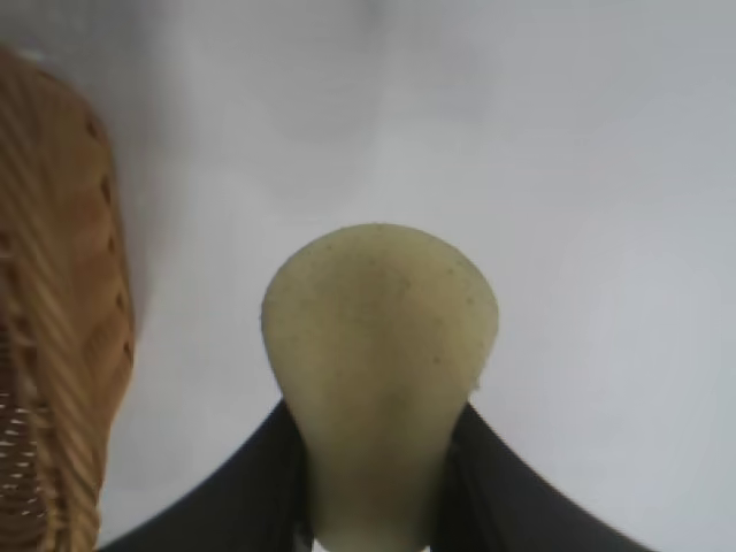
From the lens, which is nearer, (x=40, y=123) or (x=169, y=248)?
(x=40, y=123)

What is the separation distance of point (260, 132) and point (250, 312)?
0.239ft

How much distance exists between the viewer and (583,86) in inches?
7.92

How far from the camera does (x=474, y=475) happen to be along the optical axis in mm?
82

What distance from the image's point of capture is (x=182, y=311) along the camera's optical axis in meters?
0.25

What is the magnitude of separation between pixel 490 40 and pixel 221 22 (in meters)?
0.10

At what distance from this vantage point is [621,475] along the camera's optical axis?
23.7cm

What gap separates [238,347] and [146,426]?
6.0cm

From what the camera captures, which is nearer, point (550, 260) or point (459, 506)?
point (459, 506)

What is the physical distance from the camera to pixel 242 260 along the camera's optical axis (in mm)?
237

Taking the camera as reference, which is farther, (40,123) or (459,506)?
(40,123)

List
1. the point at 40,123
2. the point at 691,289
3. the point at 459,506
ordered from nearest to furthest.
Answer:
the point at 459,506 < the point at 40,123 < the point at 691,289

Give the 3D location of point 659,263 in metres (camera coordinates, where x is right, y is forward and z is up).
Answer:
(0.103, 0.214, -0.001)

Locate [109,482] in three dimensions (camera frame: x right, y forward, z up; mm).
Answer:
(-121, 274, -102)

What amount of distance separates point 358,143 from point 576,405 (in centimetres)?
13.2

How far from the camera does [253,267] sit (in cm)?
23.7

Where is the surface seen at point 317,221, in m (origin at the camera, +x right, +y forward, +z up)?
(-0.021, 0.228, 0.016)

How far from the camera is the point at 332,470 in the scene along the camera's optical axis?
89 millimetres

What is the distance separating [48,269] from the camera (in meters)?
0.15

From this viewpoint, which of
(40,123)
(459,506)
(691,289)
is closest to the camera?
(459,506)

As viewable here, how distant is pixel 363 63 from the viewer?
209 millimetres

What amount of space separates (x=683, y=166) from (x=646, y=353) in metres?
0.07

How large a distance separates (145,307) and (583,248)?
0.18 m
